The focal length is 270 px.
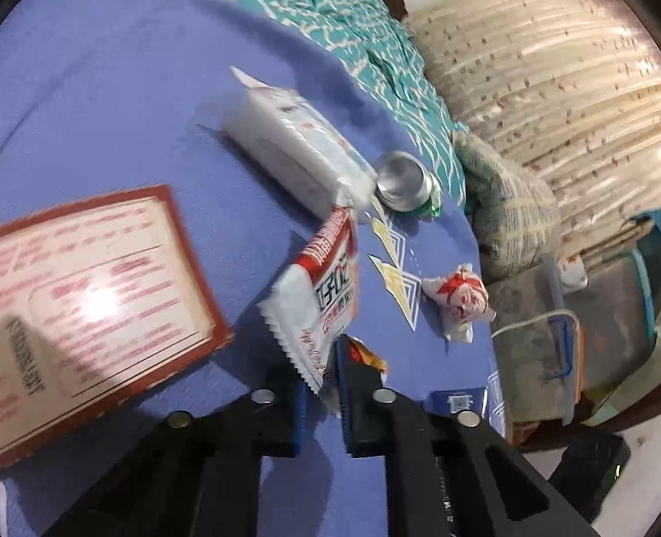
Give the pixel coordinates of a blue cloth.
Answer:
(108, 115)

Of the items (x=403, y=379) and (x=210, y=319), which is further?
(x=403, y=379)

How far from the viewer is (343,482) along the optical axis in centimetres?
11.1

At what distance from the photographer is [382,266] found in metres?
0.218

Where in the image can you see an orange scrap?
[367, 357]

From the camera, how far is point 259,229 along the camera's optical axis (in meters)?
0.136

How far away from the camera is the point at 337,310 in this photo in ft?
0.350

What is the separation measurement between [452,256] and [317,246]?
35.5cm

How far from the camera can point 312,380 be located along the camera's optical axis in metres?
0.087

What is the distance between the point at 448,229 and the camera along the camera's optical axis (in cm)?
42.8

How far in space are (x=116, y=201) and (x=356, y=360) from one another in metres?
0.102

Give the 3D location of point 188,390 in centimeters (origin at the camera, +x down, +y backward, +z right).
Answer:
(4.4, -8.1, -5.1)

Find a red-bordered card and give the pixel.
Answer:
(86, 288)

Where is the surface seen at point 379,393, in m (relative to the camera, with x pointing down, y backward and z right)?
(0.038, -0.076, 0.015)

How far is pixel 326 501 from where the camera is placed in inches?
3.92

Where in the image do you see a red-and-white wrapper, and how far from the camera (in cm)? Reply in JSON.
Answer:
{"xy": [319, 301], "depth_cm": 9.2}

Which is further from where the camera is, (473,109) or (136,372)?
(473,109)

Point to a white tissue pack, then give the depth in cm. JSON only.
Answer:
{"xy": [303, 155], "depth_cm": 13.4}

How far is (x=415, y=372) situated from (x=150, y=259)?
0.198 metres

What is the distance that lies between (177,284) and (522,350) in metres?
0.746

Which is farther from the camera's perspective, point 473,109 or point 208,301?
point 473,109

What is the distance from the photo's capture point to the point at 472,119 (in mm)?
1223

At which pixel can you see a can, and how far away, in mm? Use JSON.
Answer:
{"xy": [405, 182], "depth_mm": 255}
